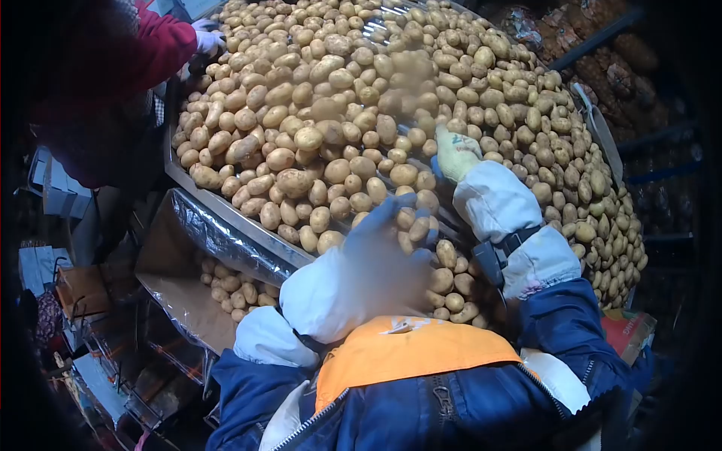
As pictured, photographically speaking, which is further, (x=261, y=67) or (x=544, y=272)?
(x=261, y=67)

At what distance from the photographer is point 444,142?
0.388 m

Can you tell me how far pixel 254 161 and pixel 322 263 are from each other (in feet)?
0.870

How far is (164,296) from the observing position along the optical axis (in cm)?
37.6

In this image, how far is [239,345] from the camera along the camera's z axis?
0.255m

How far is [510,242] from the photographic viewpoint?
28.2cm

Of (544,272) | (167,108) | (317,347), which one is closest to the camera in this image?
(544,272)

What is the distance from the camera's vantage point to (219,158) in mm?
419

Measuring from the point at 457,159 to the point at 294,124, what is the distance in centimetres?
30.6

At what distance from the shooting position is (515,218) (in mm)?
274

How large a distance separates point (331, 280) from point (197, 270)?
582 mm

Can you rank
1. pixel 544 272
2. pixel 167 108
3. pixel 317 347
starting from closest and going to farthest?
pixel 544 272 < pixel 317 347 < pixel 167 108

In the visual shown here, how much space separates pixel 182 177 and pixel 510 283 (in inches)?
25.16

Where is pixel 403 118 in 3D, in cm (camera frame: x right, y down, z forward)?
(9.3, -22.9, 47.3)

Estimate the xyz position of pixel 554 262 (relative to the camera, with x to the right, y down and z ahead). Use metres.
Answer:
(0.241, 0.051, 0.209)

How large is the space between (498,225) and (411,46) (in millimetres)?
543

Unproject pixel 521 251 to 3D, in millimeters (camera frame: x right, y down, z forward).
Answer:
(212, 40, 250)

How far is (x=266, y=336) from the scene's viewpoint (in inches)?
10.58

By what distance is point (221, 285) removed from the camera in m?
0.593

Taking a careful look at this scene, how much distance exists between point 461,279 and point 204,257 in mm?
746

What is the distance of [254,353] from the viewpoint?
244 mm

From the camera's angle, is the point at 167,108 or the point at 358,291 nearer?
the point at 358,291

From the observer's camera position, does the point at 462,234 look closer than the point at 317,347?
No
